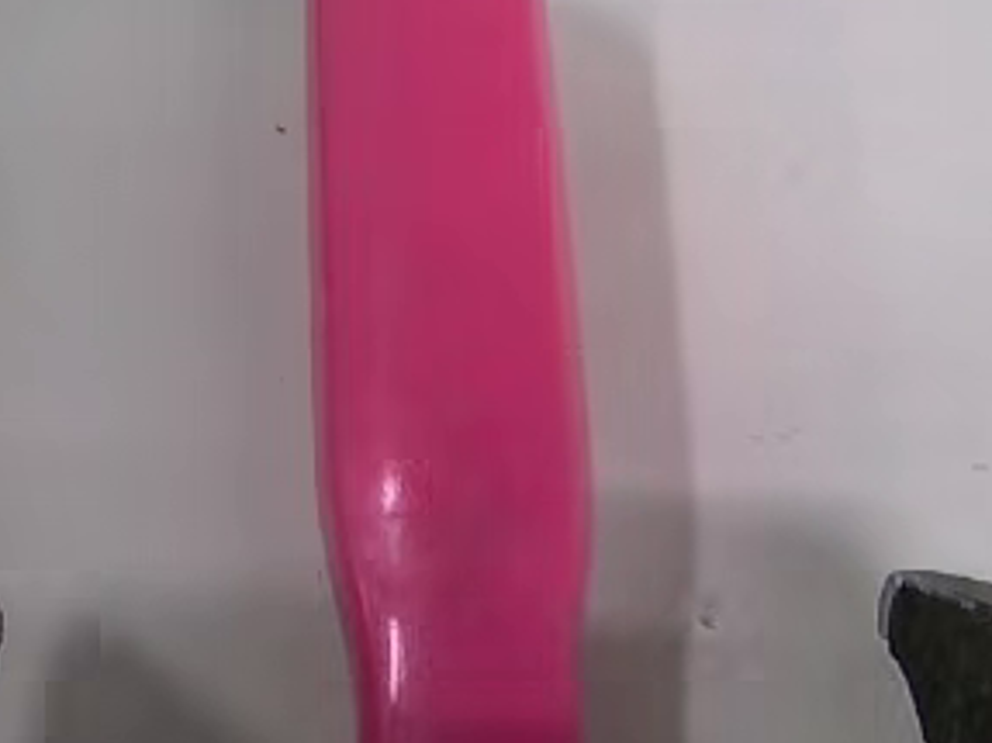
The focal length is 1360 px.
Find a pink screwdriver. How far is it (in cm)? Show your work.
Pixel: (444, 554)
Edge pixels: (341, 608), (582, 595)
Apparent span = √((582 − 341)² + (608 − 595)²) = 241 px
True span ≈ 1.7 cm
Distance from the camera = focal length × true span ÷ apparent span = 1360 × 1.7 ÷ 241 = 9.6 cm
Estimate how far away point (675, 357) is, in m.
0.120
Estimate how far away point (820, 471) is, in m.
0.115
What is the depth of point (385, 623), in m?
0.095
